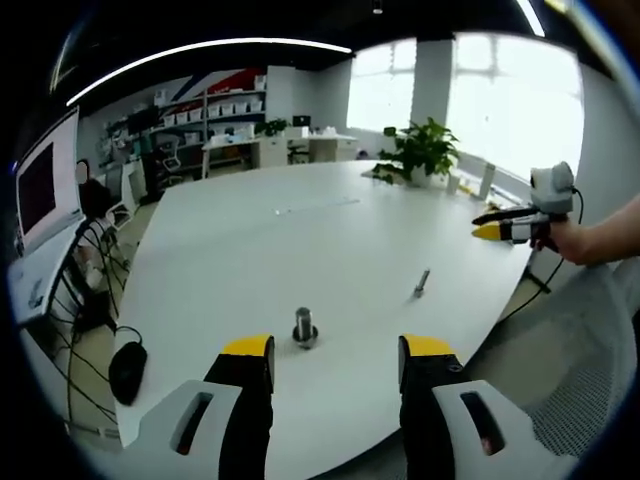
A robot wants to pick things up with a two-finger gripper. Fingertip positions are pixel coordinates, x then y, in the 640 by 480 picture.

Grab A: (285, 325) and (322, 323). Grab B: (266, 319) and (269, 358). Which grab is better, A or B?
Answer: A

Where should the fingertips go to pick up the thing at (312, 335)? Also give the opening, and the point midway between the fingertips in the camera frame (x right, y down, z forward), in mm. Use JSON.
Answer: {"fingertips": [[289, 328], [319, 326]], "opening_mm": 41, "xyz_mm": [-38, 110, 263]}

